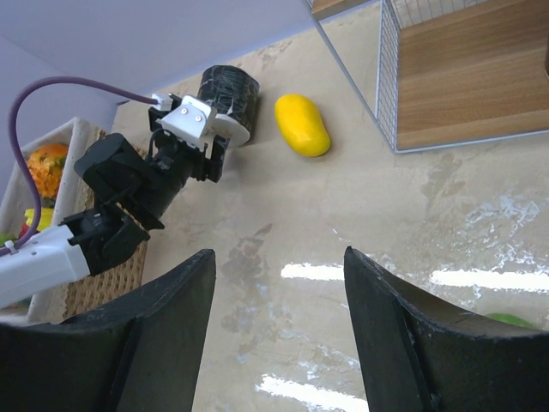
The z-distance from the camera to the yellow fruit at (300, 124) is 0.481 m.
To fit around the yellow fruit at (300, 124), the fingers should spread 0.061 m.
